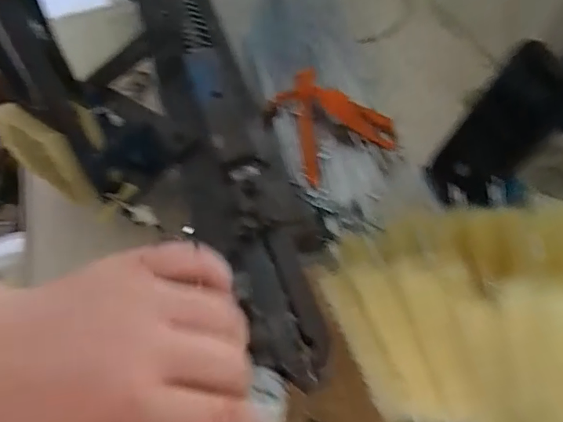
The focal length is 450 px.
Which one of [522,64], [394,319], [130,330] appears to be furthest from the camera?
[522,64]

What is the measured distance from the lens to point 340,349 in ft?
1.09

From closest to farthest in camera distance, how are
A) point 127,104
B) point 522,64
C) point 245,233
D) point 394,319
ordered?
point 245,233
point 394,319
point 522,64
point 127,104

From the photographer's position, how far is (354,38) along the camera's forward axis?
2.146 ft

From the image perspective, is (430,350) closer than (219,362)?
No

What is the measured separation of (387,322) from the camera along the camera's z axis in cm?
32.1

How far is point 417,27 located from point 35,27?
0.50m

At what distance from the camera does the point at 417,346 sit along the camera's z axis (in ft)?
1.01

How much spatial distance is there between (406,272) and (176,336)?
0.18 meters

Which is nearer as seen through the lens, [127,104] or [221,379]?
[221,379]

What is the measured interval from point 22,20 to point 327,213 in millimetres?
283

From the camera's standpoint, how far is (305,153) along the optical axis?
46.6cm

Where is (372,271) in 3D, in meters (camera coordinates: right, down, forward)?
(0.065, 0.044, 0.325)

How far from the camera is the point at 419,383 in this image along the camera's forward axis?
30.8cm

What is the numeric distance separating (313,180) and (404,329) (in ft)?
0.61

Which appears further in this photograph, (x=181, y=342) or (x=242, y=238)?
(x=242, y=238)

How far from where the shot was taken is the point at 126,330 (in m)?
0.18

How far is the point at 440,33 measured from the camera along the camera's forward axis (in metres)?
0.61

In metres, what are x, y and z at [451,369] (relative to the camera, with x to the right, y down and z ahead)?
(0.112, 0.105, 0.294)

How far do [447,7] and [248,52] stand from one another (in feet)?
0.92

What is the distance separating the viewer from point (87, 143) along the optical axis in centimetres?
37.5

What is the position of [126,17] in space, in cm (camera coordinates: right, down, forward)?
(-24.4, -30.4, 72.4)

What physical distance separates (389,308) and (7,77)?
0.33 metres
